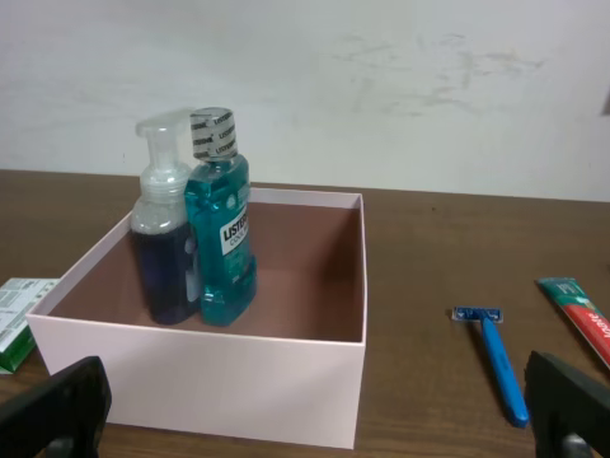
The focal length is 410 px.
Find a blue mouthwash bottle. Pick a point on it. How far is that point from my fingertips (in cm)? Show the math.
Where the fingertips would meet: pixel (305, 379), depth ≈ 9.5 cm
Blue mouthwash bottle: pixel (217, 186), depth ≈ 30.0 cm
Ahead = object depth - fingertip depth = 30.0 - 9.5 = 20.5 cm
Right of the fingertips ≈ -6.4 cm
Down from the fingertips ≈ -6.5 cm
Total distance = √(ahead² + right² + down²) = √(20.5² + (-6.4)² + (-6.5)²) = 22.4 cm
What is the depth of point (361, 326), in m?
0.23
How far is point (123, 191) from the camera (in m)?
0.61
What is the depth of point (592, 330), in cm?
33.5
